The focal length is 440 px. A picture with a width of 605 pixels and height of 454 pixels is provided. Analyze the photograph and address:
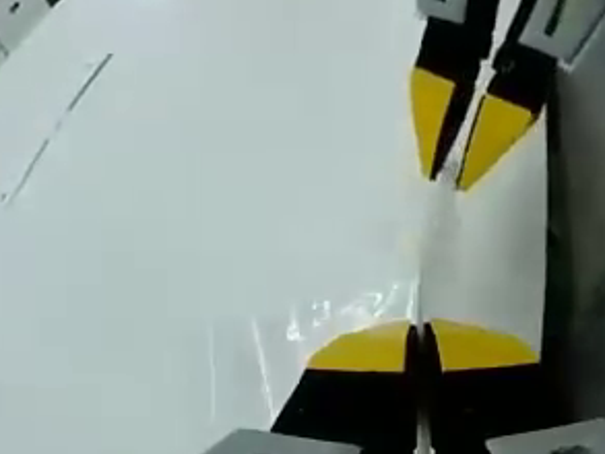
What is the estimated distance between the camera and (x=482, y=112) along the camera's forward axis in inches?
5.83

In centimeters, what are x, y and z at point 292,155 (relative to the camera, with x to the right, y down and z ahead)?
(-0.8, -5.3, 33.1)

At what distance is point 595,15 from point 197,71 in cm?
41.7

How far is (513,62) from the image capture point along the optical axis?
13.6cm

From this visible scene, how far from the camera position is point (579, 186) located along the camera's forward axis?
0.222 m

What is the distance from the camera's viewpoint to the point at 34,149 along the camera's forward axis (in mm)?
523

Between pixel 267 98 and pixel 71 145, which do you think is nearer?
pixel 267 98

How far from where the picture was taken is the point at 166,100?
1.454 ft

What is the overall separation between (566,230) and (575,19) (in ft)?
0.482

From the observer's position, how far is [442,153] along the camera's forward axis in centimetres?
17.0

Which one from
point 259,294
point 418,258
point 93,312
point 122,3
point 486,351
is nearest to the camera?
point 486,351

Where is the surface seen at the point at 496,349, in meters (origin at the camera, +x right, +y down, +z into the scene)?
(0.042, 0.030, 0.091)

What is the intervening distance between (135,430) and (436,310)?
8.40 inches

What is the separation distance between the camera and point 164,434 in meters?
0.252

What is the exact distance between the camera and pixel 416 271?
24.6cm

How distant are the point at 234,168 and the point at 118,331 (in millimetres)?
160

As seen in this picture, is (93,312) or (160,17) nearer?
(93,312)

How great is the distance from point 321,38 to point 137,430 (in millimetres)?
376

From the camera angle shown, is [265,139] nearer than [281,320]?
No

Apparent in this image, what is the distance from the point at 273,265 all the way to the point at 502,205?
0.149 metres

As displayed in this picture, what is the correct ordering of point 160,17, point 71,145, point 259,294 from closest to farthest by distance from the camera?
point 259,294 < point 71,145 < point 160,17

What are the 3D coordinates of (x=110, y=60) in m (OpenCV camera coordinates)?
(-0.295, -0.219, 0.571)

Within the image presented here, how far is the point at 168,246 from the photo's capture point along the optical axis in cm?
33.1
